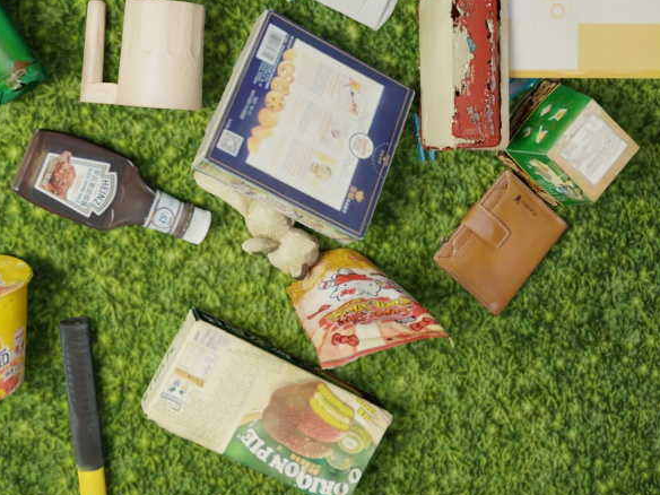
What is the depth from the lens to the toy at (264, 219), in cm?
106.7
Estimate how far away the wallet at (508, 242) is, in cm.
114.5
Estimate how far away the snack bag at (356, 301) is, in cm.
101.9
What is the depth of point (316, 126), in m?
1.020
